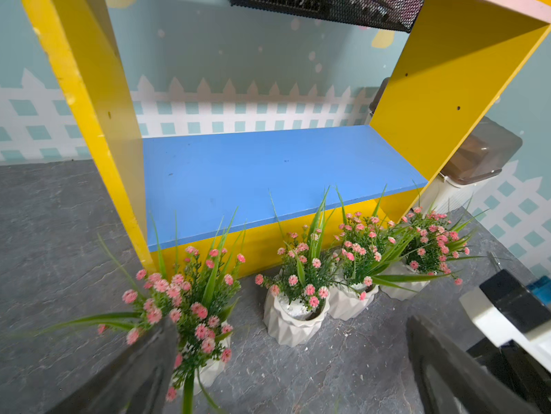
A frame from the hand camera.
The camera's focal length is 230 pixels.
[request] What's the depth of the end pink plant @ (x=188, y=304) in this frame (m)? No need to be exact. Return JSON.
[reply] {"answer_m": 0.22}
[request] Based on this wrist cam shot, is the end pink plant @ (x=188, y=304) left of where the TCP is now? Return JSON.
[reply] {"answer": true}
